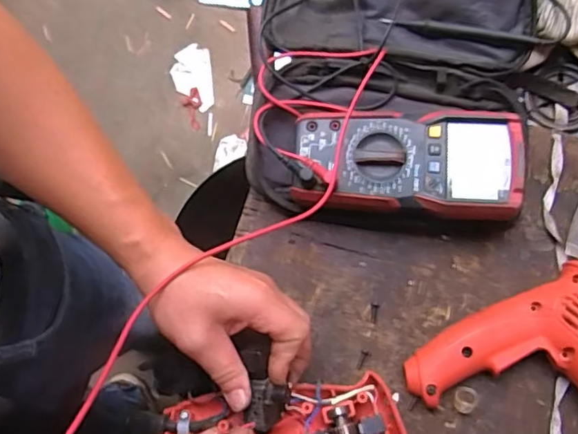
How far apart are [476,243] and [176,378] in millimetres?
269

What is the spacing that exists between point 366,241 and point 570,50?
0.831 feet

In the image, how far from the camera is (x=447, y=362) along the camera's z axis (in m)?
0.424

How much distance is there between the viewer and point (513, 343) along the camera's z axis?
1.389 feet

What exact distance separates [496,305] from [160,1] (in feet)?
4.340

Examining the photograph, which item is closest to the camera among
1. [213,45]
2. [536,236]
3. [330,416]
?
[330,416]

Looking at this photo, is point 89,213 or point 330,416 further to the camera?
point 330,416

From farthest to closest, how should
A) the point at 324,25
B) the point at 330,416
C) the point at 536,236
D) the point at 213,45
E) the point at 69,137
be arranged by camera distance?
the point at 213,45 > the point at 324,25 > the point at 536,236 > the point at 330,416 > the point at 69,137

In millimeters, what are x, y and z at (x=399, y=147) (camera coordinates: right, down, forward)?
(89, -56, 438)

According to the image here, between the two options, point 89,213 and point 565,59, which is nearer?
point 89,213

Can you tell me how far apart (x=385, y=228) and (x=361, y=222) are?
0.021m

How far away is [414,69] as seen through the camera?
18.75 inches

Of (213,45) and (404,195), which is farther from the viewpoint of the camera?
(213,45)

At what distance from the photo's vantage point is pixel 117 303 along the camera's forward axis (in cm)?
63.2

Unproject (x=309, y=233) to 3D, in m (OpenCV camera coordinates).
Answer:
(0.018, 0.015, 0.474)

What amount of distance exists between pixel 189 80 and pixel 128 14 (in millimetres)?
259

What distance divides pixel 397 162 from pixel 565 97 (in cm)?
17.6

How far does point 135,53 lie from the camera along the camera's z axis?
145.2cm

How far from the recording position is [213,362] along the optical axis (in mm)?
373

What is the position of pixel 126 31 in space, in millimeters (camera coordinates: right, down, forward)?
(-427, -489, 1465)

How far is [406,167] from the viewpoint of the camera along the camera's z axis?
43.3 centimetres

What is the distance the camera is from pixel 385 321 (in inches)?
17.87

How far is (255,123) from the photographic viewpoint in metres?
0.453
